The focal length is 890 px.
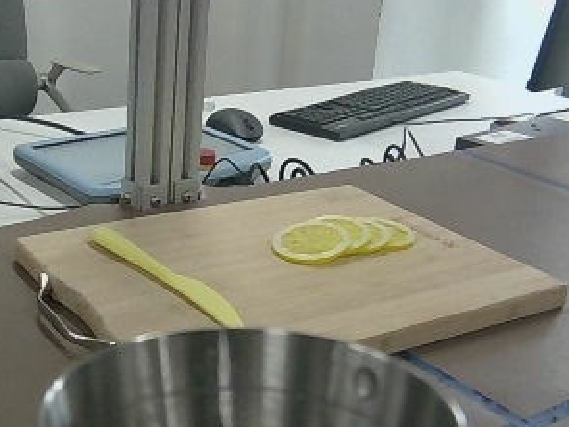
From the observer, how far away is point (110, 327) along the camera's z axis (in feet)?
1.765

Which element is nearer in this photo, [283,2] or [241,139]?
[241,139]

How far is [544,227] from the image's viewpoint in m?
0.830

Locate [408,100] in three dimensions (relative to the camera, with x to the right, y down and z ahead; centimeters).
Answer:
(21.9, -20.1, 164.7)

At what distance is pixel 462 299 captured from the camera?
2.065 ft

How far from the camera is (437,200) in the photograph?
2.868 feet

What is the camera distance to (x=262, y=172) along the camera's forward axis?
119.1 centimetres

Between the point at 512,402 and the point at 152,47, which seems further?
the point at 152,47

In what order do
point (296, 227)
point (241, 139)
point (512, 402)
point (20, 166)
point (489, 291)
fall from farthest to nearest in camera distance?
point (241, 139) → point (20, 166) → point (296, 227) → point (489, 291) → point (512, 402)

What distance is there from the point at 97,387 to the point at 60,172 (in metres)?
0.936

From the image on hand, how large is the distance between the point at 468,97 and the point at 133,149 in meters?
1.137

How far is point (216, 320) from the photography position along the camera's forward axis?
1.829ft

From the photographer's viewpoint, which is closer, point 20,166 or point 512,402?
point 512,402

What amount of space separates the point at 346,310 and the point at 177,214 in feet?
0.643

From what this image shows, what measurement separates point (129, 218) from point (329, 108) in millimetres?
870

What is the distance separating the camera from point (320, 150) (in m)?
1.374

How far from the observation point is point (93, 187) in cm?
104.9

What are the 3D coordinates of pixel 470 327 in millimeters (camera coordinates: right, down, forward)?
(121, 76, 615)

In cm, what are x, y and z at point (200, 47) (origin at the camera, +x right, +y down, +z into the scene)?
(-7.0, -13.9, 74.6)

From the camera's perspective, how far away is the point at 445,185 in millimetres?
921

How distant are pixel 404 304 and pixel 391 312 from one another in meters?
0.016

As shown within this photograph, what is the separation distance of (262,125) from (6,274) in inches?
31.70

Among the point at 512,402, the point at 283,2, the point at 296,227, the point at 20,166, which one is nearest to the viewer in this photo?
the point at 512,402
